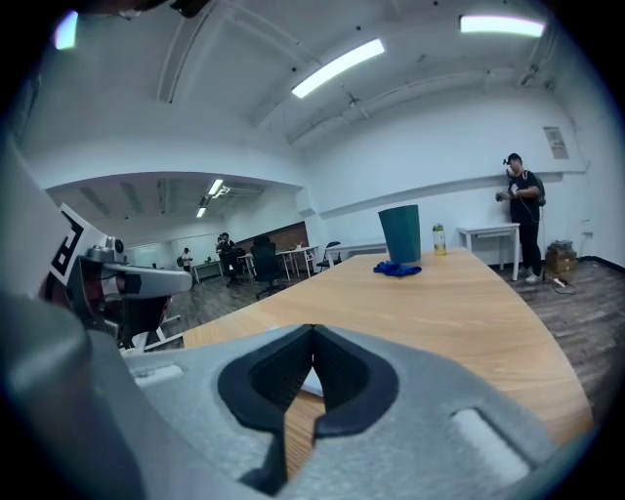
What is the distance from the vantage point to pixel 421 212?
7.099ft

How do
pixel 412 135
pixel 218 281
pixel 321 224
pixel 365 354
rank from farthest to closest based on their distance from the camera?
1. pixel 218 281
2. pixel 321 224
3. pixel 412 135
4. pixel 365 354

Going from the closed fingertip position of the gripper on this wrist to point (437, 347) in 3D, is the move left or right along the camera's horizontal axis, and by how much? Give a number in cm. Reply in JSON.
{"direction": "right", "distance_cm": 20.8}

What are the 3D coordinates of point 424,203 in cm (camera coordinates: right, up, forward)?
(184.9, 79.9, 209.8)

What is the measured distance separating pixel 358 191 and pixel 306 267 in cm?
223.7

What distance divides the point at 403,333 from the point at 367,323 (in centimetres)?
8.2

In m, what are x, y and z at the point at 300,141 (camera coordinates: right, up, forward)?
(-0.328, 2.429, 2.810)

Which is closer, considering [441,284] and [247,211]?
[441,284]

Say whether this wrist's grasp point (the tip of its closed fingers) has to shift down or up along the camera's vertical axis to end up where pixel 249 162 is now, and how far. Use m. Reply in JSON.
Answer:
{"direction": "up", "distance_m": 1.506}

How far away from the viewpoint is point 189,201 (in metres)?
4.555

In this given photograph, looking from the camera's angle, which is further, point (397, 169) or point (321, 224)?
point (321, 224)

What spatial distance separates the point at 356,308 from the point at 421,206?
2612 mm

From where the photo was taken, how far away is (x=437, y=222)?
2032mm

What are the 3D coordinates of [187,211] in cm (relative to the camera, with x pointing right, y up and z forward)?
(-534.7, 164.4, 489.9)

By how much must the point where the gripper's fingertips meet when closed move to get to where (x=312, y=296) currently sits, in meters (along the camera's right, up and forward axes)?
(-0.004, -0.114, 0.416)

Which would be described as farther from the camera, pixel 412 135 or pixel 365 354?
pixel 412 135

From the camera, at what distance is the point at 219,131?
5.451 feet

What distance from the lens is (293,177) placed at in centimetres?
284.8

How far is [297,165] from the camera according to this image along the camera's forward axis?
298.2 centimetres

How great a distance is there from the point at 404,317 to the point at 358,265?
0.589 meters

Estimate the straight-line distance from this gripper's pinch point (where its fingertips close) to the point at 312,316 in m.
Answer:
0.296

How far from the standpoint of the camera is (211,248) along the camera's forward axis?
5638 millimetres

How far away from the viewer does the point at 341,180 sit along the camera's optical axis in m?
2.806

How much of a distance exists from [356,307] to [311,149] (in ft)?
11.954

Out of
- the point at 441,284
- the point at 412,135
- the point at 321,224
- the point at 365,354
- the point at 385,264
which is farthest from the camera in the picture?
the point at 321,224

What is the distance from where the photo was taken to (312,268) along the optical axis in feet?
11.683

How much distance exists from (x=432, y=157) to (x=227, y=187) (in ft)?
15.158
